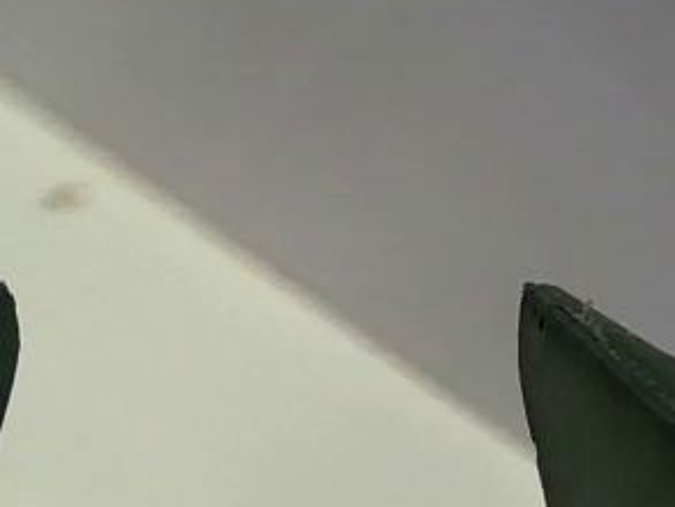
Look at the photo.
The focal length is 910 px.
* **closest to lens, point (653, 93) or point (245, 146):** Point (653, 93)
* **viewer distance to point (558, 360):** 12.8 cm
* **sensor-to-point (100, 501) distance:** 49.6 cm
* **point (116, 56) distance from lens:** 59.0 cm
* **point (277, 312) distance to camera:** 65.2 cm
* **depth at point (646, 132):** 54.7 cm
